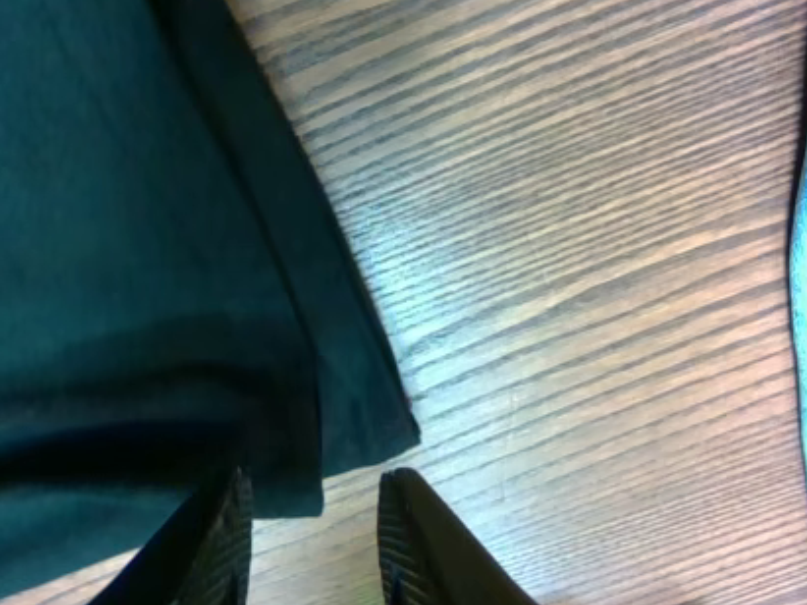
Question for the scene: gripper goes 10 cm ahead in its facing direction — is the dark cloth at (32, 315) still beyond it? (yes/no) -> No
